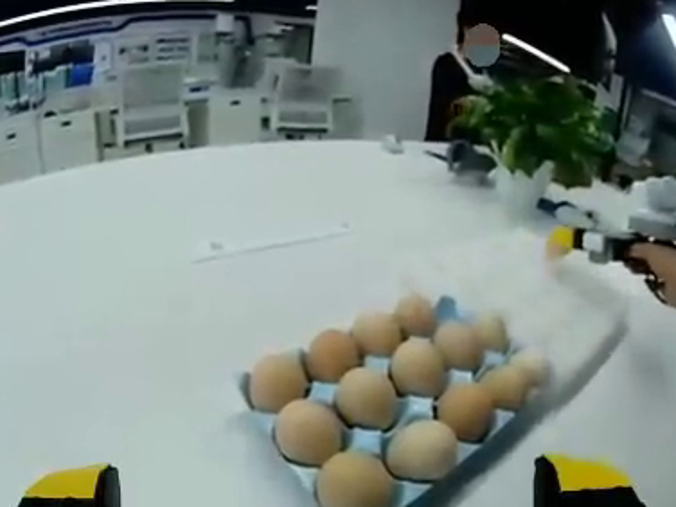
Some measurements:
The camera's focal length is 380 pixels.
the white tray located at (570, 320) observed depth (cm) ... 42.6
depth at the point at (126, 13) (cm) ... 479.0
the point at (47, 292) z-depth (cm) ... 35.5
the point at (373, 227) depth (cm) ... 59.5
